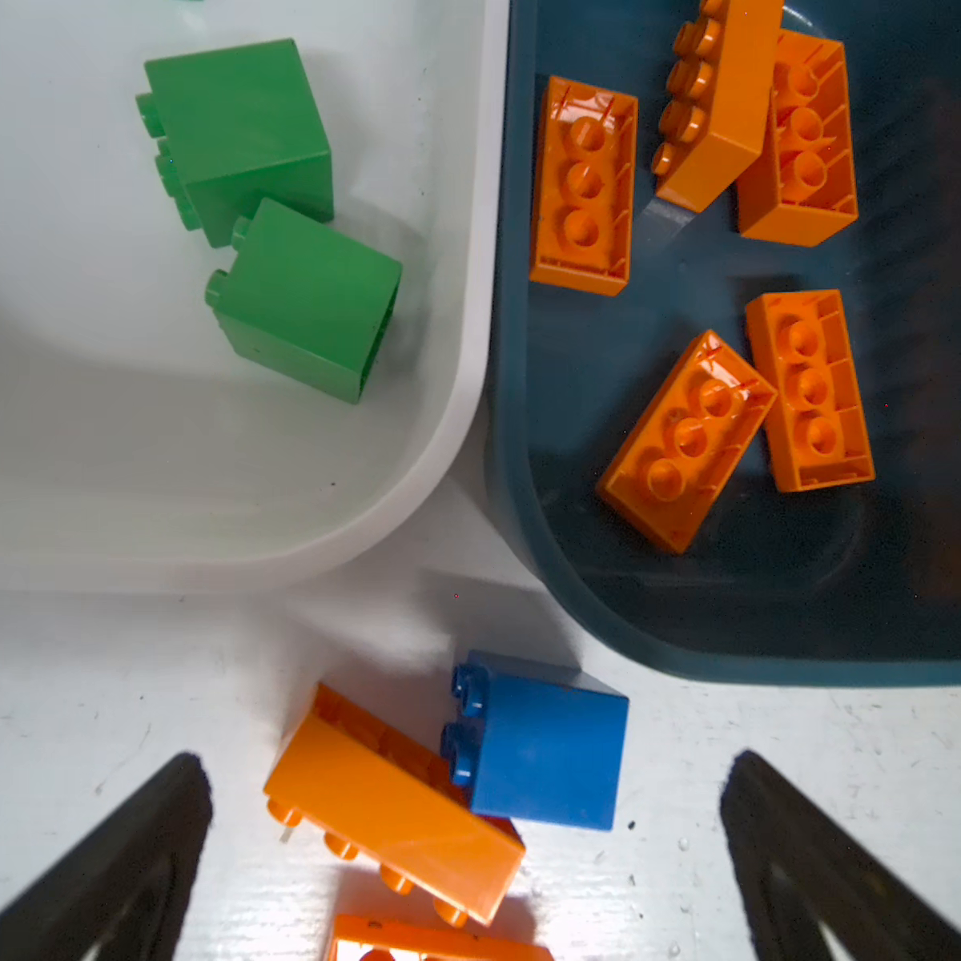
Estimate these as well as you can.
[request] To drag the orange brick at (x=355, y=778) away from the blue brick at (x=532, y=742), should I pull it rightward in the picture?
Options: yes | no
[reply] no
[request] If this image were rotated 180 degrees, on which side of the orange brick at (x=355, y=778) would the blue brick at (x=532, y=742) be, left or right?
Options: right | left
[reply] left
